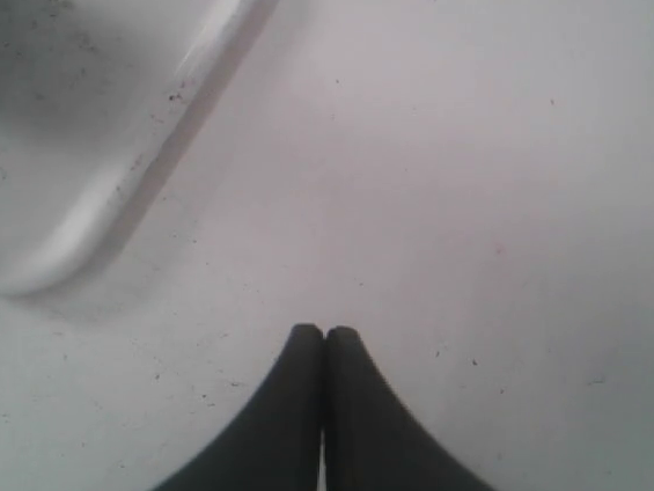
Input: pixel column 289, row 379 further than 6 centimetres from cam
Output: Yep
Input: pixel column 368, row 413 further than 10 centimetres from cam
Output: Nope
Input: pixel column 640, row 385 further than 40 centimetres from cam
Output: Nope
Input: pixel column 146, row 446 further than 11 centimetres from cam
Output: Yep
